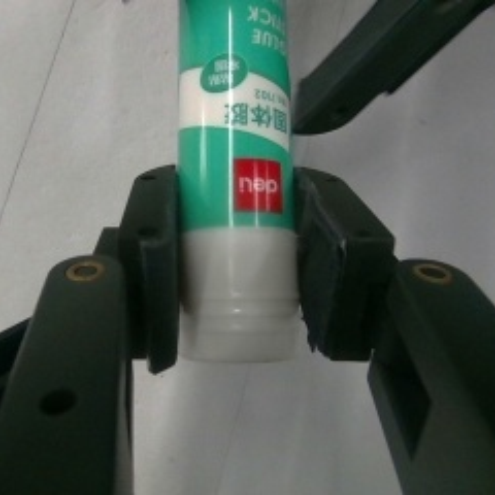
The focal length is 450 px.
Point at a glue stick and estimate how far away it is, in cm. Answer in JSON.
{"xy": [238, 293], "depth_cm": 7.6}
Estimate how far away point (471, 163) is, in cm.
14.9
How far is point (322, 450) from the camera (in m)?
0.14
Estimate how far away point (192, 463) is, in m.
0.14
